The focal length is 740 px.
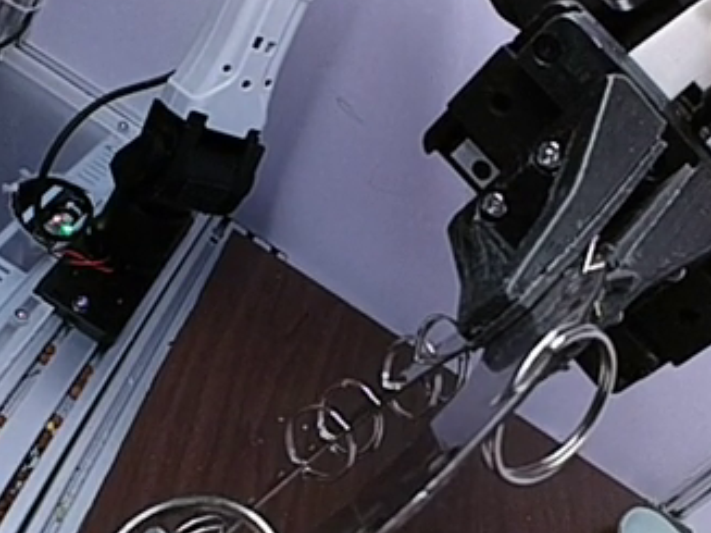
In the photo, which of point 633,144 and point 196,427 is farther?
point 196,427

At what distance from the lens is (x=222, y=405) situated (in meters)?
0.535

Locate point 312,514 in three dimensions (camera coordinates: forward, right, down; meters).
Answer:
(0.509, -0.030, 0.178)

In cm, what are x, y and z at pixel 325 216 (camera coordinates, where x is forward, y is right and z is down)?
(76.3, -3.1, -5.2)

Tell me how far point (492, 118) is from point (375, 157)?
529 mm

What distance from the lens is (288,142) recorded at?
731mm

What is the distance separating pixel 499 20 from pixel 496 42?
21 mm

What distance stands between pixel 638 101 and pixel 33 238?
47.7cm

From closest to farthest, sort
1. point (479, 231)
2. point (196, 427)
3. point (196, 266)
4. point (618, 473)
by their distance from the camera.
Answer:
point (479, 231)
point (196, 427)
point (196, 266)
point (618, 473)

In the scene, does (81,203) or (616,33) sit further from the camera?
(81,203)

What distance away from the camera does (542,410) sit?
0.857 m

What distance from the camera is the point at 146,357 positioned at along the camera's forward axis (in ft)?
1.708

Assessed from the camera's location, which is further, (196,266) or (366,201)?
(366,201)

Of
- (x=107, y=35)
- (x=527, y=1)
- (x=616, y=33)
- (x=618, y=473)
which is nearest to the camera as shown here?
(x=616, y=33)

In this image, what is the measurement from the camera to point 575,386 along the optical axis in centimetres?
83.5

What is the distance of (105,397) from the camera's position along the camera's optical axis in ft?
1.544

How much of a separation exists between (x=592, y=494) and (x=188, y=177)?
1.861 ft

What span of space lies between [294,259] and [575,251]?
0.654 m

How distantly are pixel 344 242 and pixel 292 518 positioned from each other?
34.7 centimetres

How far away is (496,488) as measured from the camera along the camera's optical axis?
26.35 inches

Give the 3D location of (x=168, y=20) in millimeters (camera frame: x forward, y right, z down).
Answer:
(693, -184, -247)

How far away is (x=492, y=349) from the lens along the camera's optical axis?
135 millimetres

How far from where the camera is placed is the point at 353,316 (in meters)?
0.733
